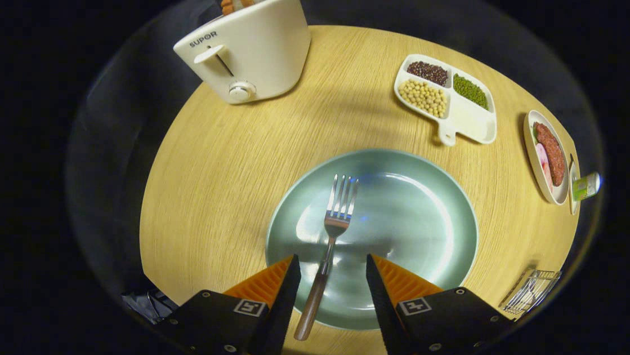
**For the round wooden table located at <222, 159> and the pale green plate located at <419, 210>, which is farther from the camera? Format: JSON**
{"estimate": "round wooden table"}

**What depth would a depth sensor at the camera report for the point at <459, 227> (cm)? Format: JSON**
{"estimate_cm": 14.1}

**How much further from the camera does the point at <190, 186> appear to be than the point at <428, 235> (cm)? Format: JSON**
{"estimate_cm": 9.2}

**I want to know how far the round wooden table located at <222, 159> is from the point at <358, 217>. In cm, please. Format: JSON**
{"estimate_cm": 20.5}

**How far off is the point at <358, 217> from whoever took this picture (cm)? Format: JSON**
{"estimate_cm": 17.6}

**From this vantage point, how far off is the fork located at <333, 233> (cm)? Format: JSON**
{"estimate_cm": 17.4}

